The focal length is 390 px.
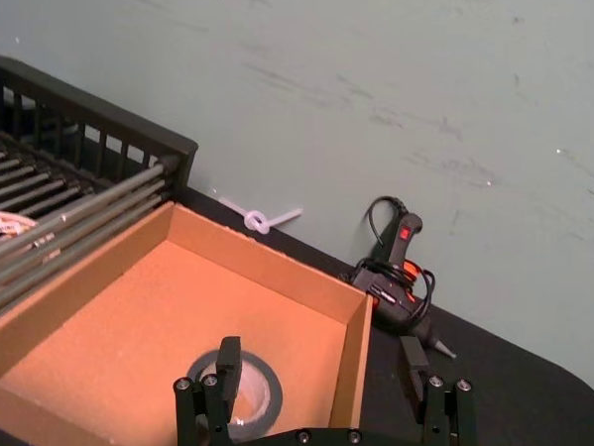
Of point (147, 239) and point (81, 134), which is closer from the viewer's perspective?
point (147, 239)

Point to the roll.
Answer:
(237, 390)

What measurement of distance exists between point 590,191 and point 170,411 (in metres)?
0.391

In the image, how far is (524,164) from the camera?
1.168 feet

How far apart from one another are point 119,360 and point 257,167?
0.820ft

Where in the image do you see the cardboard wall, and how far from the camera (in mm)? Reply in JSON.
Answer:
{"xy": [356, 356], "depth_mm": 280}

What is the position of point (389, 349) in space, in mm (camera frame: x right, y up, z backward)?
(83, -115, -348)

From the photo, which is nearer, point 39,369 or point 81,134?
point 39,369

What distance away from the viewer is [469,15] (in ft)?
1.070

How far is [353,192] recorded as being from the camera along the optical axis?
0.414 metres

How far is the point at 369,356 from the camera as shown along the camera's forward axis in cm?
33.2

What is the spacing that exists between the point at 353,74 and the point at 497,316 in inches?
11.86

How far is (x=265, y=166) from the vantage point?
0.432m

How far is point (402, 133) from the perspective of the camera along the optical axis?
37.7cm

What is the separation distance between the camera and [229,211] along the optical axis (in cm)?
45.7

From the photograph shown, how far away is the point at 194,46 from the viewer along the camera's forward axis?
404mm

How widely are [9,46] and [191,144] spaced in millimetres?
307

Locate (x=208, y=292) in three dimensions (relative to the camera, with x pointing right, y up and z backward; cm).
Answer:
(-7.4, -5.9, -32.9)

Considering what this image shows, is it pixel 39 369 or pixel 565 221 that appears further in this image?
pixel 565 221
